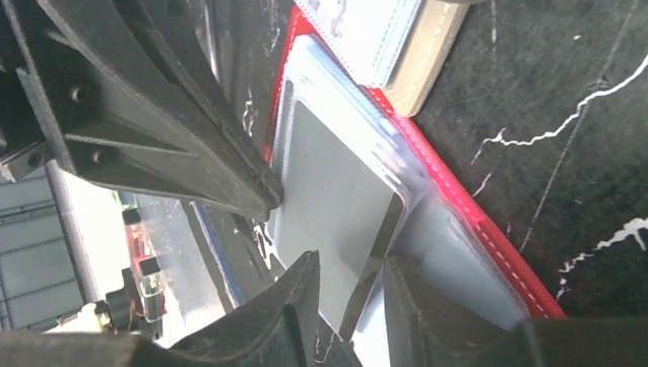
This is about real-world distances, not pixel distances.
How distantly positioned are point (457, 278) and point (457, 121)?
0.045 m

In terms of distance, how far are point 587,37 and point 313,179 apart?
0.098m

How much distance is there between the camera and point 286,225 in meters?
0.190

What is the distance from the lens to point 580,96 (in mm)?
85

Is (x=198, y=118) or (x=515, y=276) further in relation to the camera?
(x=198, y=118)

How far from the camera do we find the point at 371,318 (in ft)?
0.571

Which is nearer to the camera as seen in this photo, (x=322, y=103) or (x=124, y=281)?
(x=322, y=103)

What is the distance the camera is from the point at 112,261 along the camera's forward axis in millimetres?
2222

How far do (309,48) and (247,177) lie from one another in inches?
2.13

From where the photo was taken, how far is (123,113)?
0.172 m

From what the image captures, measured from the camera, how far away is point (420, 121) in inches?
5.00

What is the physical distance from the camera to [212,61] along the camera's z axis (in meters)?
0.263

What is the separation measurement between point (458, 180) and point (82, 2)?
0.121 metres

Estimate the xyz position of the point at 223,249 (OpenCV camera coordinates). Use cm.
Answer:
(-8.2, 5.5, 36.7)

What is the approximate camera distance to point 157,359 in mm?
34

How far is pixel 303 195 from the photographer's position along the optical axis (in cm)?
16.9

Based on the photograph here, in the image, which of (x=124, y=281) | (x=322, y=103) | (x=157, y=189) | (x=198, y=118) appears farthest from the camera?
(x=124, y=281)

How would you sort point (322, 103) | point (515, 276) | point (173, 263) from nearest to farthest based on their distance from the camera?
point (515, 276), point (322, 103), point (173, 263)

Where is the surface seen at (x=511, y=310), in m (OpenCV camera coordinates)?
(0.049, 0.033, 0.111)

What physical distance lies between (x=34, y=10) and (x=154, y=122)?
47 mm

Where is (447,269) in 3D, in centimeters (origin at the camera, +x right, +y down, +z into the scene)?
(3.7, 2.6, 12.9)

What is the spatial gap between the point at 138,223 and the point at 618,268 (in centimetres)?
87.9

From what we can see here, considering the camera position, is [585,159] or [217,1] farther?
[217,1]
